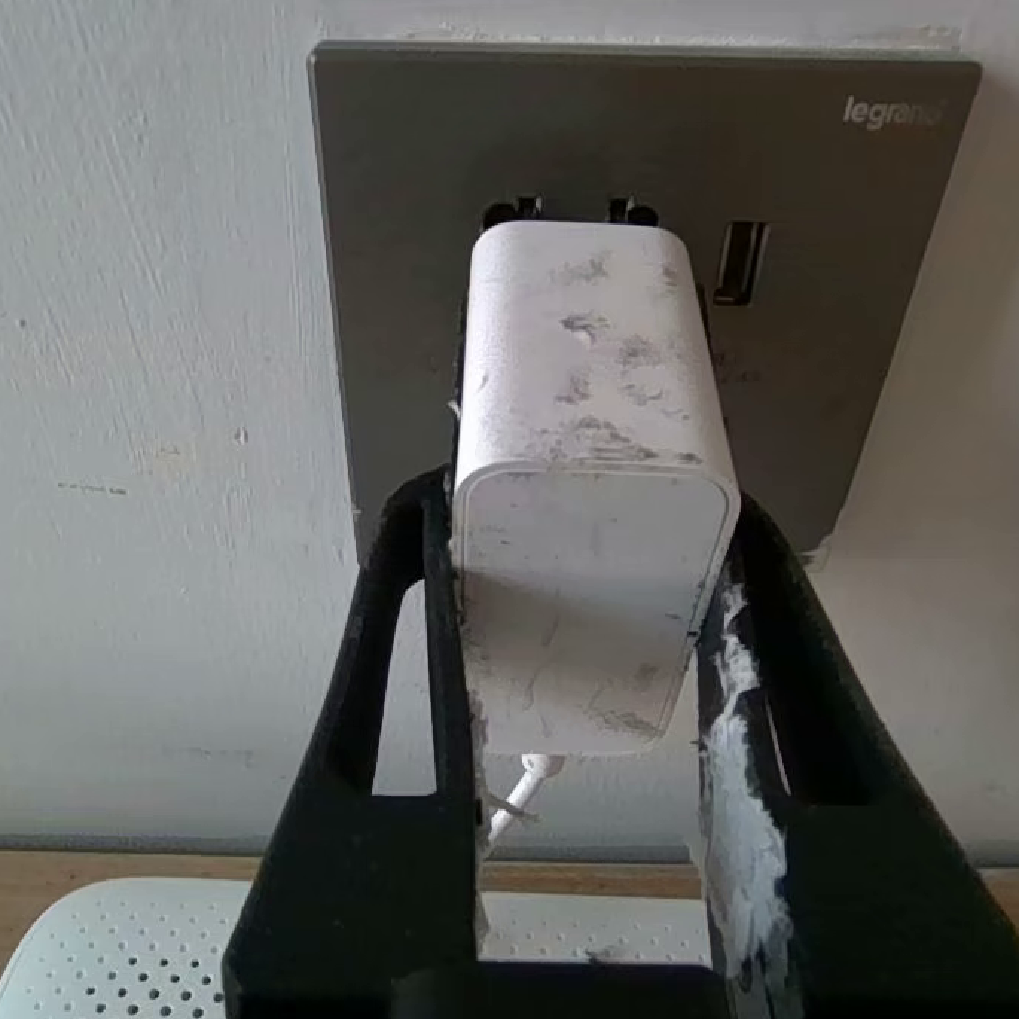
Question: Does the small white cube-shaped adapter fit in 1.2 centimetres of space side to side? Answer yes or no.
Answer: No

Question: Longest side of the small white cube-shaped adapter — how long (centimetres)?
Answer: It measures roughly 7.3 centimetres.

Question: From where the camera stands, is the small white cube-shaped adapter or the socket plate closer?
Answer: The small white cube-shaped adapter is in front.

